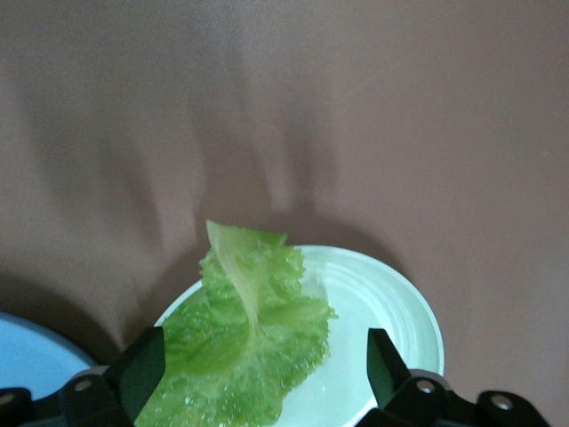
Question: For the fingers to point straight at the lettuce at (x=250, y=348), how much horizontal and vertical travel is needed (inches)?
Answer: 0.4 to the left, 0.5 down

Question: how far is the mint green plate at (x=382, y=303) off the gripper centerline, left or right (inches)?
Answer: 2.9 to the right

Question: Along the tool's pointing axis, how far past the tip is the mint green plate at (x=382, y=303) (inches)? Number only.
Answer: 2.6

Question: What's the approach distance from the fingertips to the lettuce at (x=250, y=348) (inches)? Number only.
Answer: 1.0

